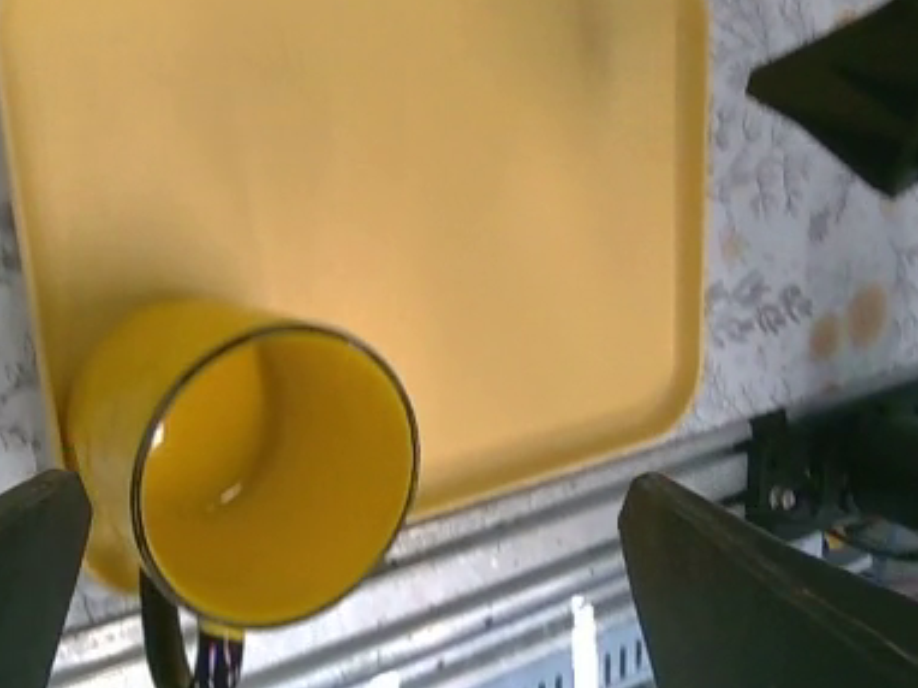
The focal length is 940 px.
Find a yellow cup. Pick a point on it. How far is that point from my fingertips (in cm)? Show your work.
Where the fingertips would meet: pixel (350, 486), depth ≈ 14.9 cm
Yellow cup: pixel (241, 439), depth ≈ 33.4 cm
Ahead = object depth − fingertip depth = 33.4 − 14.9 = 18.5 cm
Right of the fingertips ≈ -4.3 cm
Down from the fingertips ≈ 0.6 cm
Total distance = √(ahead² + right² + down²) = √(18.5² + (-4.3)² + 0.6²) = 19.0 cm
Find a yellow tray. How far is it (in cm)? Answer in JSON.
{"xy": [428, 145], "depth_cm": 36.5}
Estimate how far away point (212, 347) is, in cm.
24.2
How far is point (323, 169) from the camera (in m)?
0.34
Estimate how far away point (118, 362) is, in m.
0.28
